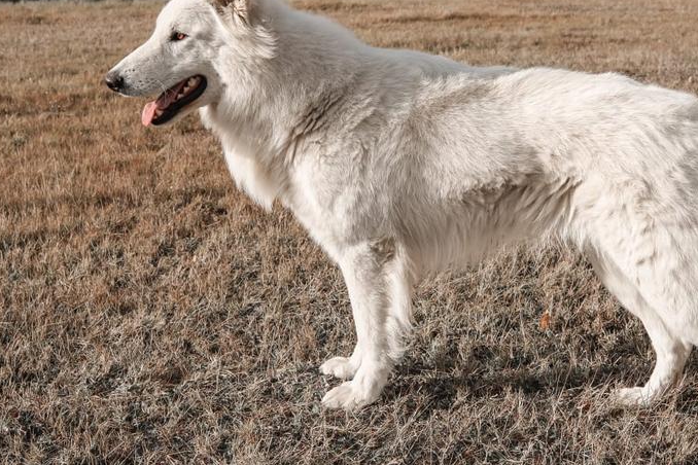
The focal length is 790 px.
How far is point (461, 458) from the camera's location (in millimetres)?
3262

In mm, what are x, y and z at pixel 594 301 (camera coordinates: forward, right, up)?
(4386, 1392, -396)

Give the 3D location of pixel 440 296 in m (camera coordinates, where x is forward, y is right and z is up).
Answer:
(4.62, 0.54, -0.37)

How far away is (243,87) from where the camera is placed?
3.64 metres

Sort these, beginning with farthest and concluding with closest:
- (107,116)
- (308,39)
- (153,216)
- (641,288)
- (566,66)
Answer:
(566,66)
(107,116)
(153,216)
(308,39)
(641,288)

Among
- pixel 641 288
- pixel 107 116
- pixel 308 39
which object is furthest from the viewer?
pixel 107 116

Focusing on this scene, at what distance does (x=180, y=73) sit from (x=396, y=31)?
400 inches

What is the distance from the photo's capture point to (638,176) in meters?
2.89

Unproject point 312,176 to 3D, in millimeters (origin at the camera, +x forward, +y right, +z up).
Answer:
(3564, -158, 253)

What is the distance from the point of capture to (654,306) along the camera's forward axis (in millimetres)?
3065

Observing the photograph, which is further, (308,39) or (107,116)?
(107,116)

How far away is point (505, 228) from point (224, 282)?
6.68ft

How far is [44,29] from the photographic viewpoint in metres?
15.2

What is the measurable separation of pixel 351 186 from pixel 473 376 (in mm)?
1150

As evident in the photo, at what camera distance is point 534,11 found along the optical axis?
1632 cm

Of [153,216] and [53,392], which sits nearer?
[53,392]

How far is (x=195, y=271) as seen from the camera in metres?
4.97

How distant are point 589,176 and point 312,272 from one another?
2.34 meters

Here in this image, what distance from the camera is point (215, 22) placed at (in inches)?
143

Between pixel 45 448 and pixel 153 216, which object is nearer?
pixel 45 448

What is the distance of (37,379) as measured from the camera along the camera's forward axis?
3.99m

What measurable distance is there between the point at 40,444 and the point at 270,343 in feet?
3.83

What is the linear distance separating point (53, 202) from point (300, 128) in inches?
129
